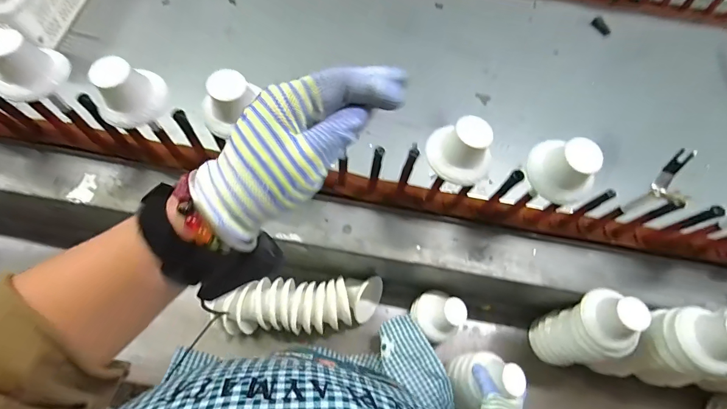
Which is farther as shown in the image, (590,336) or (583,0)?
(583,0)

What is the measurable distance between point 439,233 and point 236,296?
405 mm

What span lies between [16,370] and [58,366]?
0.068ft

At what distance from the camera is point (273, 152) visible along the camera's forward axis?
232mm

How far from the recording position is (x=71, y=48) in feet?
2.591

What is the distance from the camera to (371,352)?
0.777 metres

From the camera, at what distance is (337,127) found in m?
0.248

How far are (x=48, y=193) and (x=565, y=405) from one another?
3.492 ft

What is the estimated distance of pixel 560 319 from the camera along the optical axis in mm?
723

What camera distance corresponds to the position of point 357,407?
0.791 ft

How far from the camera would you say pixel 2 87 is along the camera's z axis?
518 millimetres

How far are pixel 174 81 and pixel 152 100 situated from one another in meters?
0.331

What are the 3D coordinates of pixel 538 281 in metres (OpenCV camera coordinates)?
(0.311, 0.137, 0.668)

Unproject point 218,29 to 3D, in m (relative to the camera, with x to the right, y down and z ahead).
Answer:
(-0.344, -0.416, 0.894)

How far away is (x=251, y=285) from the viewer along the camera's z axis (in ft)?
2.413

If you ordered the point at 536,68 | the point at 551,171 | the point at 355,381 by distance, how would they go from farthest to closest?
the point at 536,68
the point at 551,171
the point at 355,381

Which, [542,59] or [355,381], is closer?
[355,381]

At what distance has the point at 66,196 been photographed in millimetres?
663

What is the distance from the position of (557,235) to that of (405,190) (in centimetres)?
29.9

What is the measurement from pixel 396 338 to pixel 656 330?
0.432 m

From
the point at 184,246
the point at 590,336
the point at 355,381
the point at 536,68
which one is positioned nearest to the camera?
the point at 184,246

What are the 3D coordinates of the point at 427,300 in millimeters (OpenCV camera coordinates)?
(123, 186, 726)

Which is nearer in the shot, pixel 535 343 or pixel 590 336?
pixel 590 336
